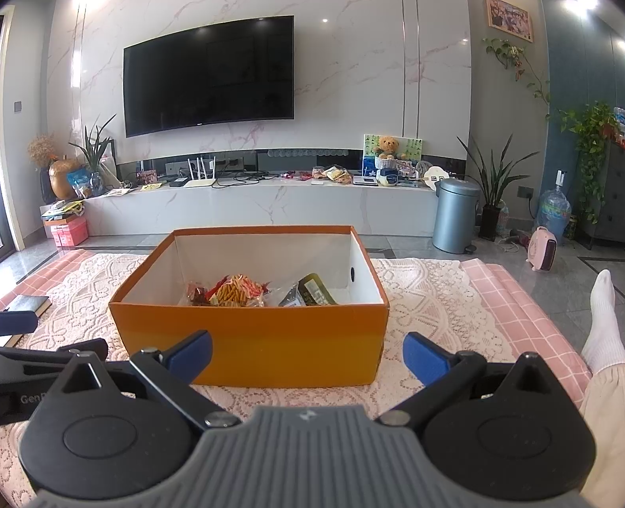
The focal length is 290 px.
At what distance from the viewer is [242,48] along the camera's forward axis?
1.37 meters

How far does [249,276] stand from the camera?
46.2 centimetres

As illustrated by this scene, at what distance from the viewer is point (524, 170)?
5.509 feet

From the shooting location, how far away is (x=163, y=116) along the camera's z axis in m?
1.56

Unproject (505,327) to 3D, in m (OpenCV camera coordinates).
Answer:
(0.311, 0.115, 0.391)

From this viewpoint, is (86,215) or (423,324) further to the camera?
(86,215)

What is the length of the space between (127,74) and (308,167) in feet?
4.67

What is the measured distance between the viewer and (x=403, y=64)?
4.733 feet

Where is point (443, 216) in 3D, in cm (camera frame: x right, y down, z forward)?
(71.1, -20.5, 148.5)

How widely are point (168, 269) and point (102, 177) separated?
1974 mm

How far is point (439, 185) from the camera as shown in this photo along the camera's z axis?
1.48 meters

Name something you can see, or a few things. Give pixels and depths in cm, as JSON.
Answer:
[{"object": "red-and-yellow snack bag", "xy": [238, 290], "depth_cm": 38.1}, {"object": "pink heater", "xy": [543, 250], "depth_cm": 124.1}, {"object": "dark green packet", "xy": [315, 292], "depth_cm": 38.9}, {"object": "grey bin", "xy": [458, 214], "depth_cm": 141.8}, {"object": "TV console", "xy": [266, 206], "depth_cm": 167.8}, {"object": "orange box", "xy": [250, 337], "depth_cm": 27.0}]

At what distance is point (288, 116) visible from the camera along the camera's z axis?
5.165 ft

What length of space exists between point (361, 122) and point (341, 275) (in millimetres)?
1468

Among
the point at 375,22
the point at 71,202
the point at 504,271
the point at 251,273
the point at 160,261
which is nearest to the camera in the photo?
the point at 160,261

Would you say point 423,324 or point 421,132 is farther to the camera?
point 421,132

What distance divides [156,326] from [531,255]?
181.1 centimetres

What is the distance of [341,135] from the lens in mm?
1697
